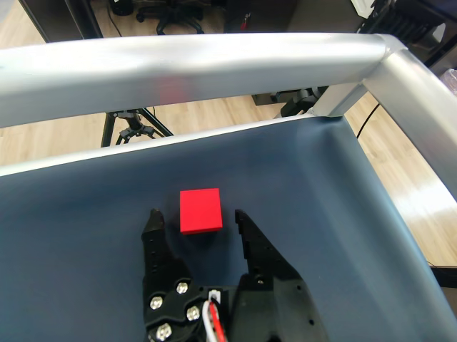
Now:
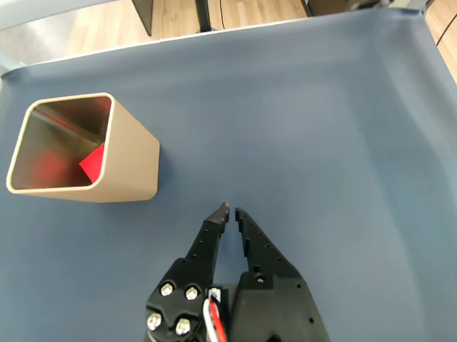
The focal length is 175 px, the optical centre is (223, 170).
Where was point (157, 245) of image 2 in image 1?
out of view
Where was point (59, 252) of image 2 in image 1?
out of view
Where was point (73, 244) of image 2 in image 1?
out of view
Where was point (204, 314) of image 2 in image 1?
on the gripper
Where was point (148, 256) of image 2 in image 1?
out of view
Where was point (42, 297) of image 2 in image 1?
out of view
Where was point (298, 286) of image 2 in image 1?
on the gripper
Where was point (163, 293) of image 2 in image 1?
on the gripper
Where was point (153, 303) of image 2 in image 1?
on the gripper
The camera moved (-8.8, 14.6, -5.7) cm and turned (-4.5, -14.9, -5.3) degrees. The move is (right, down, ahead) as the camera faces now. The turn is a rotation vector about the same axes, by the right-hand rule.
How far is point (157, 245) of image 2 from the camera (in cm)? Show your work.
Match in image 1: out of view, so can't triangulate
Depth by eye ≈ 17.9 cm
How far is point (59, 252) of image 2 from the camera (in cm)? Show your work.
Match in image 1: out of view, so can't triangulate
Depth by eye ≈ 18.8 cm
